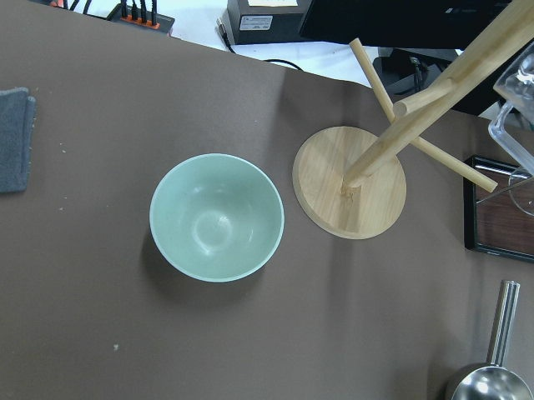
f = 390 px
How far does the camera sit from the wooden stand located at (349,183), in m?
0.469 metres.
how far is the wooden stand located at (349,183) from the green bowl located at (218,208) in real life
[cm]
16.2 centimetres.
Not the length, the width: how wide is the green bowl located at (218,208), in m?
0.133 metres.
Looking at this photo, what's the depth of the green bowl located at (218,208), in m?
0.432 metres.
